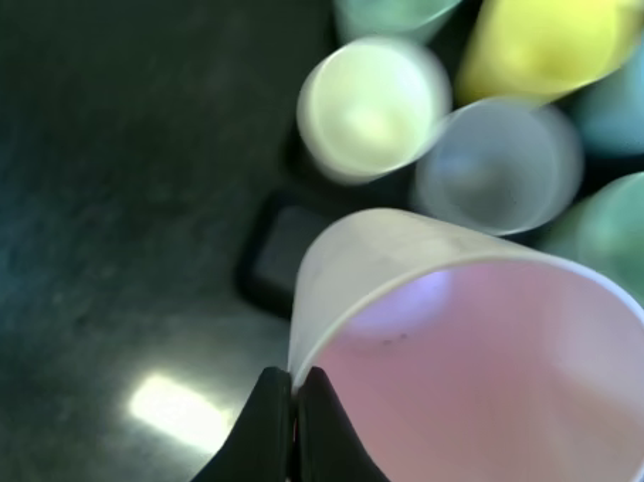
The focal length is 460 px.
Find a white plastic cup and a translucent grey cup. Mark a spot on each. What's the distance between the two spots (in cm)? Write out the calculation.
White plastic cup: pixel (370, 105), depth ≈ 26.1 cm
Translucent grey cup: pixel (498, 162), depth ≈ 25.5 cm
Gap across the image ≈ 7.7 cm
Depth gap = 26.1 - 25.5 = 0.6 cm
Distance = √(gap across the image² + depth gap²) = √(7.7² + 0.6²) = 7.7 cm
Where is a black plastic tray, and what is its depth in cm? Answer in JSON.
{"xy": [281, 258], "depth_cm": 34.1}
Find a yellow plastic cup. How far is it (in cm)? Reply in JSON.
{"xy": [548, 51], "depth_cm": 25.3}
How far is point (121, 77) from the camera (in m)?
0.362
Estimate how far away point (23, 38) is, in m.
0.373
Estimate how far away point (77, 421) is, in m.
0.347
